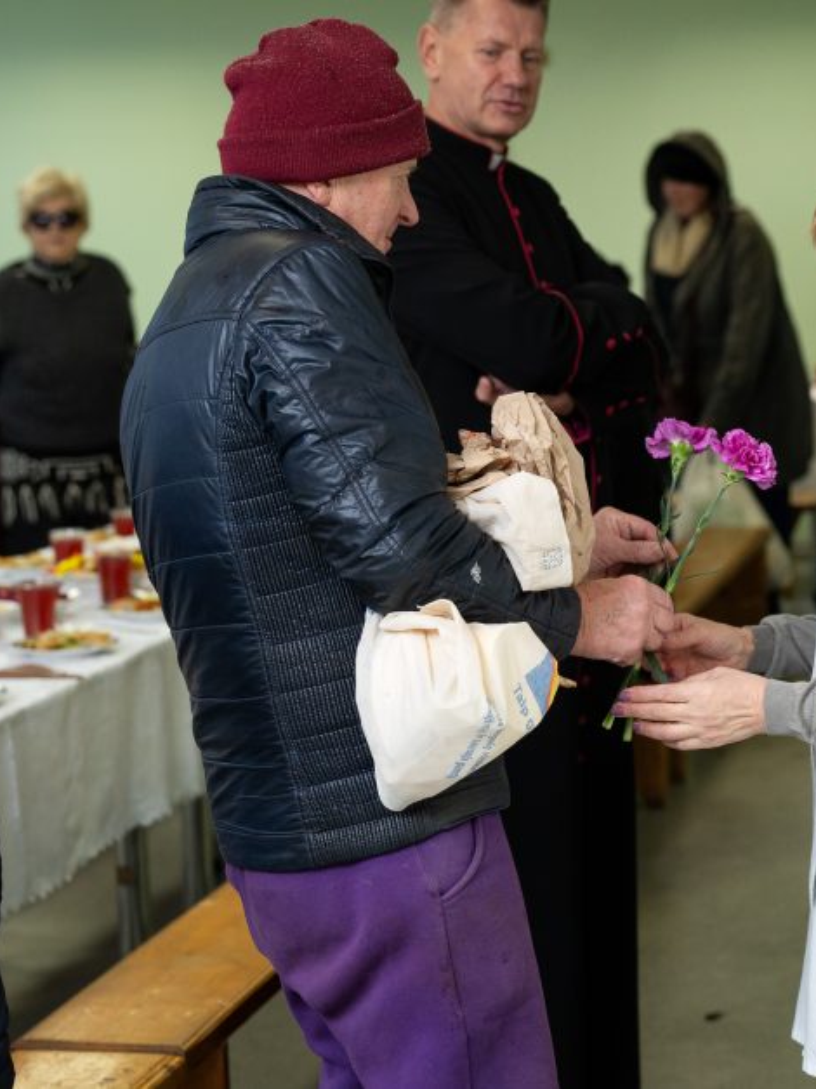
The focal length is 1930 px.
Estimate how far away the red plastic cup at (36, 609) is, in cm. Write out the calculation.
Edges: (35, 580), (35, 637)
Real size: about 12.1 cm
Apparent size = 637 - 580 = 57 px
Distance from the camera = focal length * real size / apparent size = 1930 * 12.1 / 57 = 409.7 cm
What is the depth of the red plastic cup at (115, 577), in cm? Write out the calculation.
Edges: (114, 549), (114, 604)
Real size: about 12.7 cm
Apparent size = 604 - 549 = 55 px
Distance from the camera = focal length * real size / apparent size = 1930 * 12.7 / 55 = 445.7 cm
